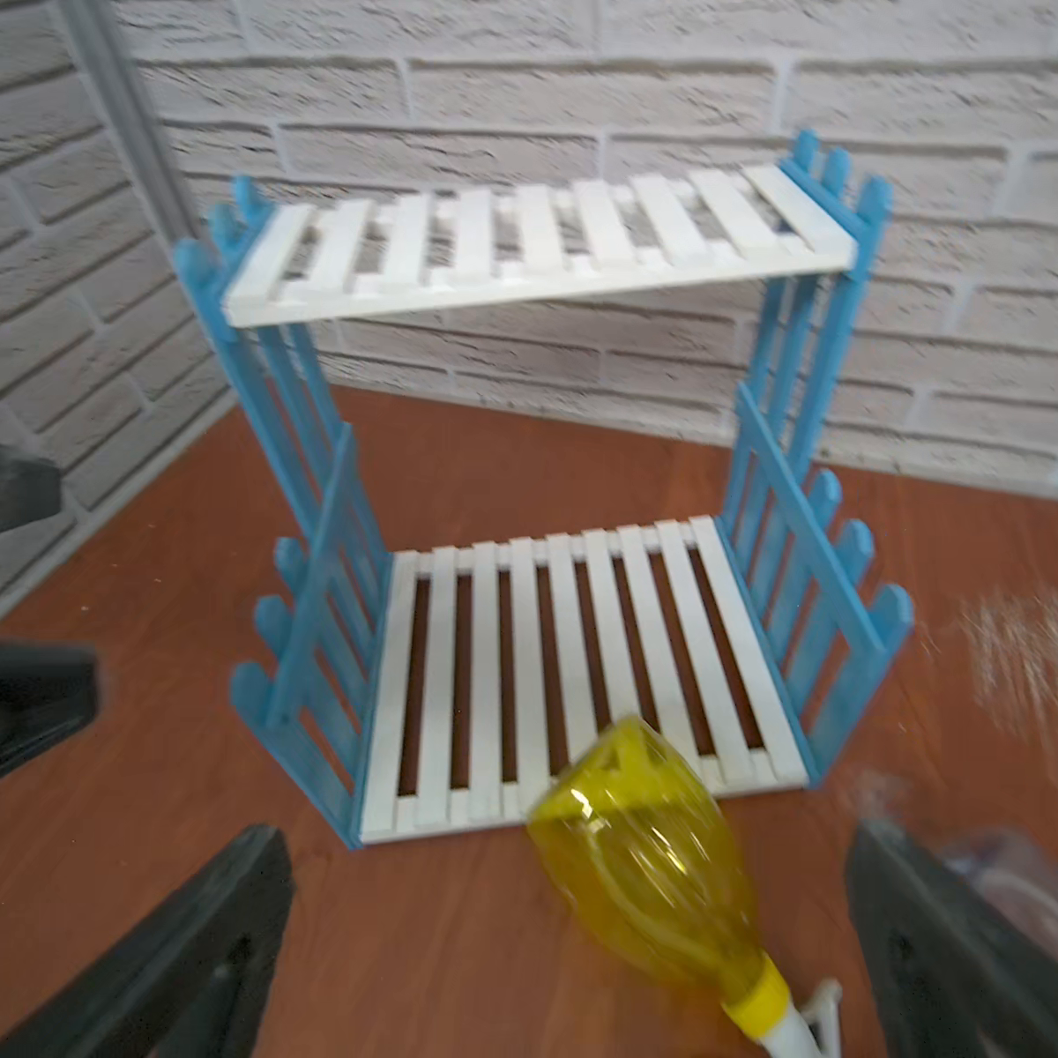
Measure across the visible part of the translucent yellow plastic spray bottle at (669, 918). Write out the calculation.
Real size ≈ 7.5 cm
Opposite edges: (613, 953), (747, 871)
Apparent size = √((747 − 613)² + (953 − 871)²) = 157 px
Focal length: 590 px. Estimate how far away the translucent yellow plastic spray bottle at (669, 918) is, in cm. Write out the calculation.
Depth = focal length × real size ÷ apparent size = 590 × 7.5 ÷ 157 = 28.2 cm
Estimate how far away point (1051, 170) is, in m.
0.425
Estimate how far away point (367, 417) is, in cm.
70.4
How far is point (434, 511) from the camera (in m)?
0.584
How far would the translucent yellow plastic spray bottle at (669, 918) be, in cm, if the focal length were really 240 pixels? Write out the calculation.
Depth = focal length × real size ÷ apparent size = 240 × 7.5 ÷ 157 = 11.5 cm
